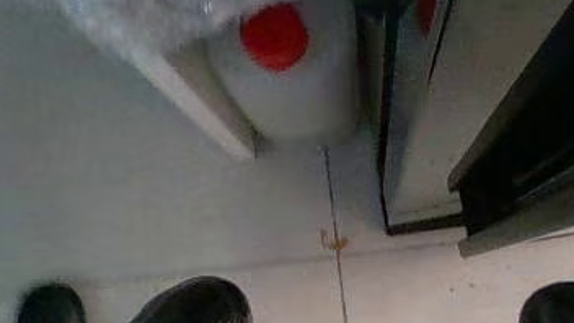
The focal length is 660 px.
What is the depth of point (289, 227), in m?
0.636
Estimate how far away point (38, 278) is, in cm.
64.1
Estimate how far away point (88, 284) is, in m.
0.640
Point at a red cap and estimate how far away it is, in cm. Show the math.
Location: (289, 62)
Endpoints: (246, 54), (306, 24)
Span in pixels = sqrt((306 - 246)^2 + (54 - 24)^2) = 67 px
True span: about 4.1 cm
Distance = focal length * true span / span in pixels = 660 * 4.1 / 67 = 40.4 cm
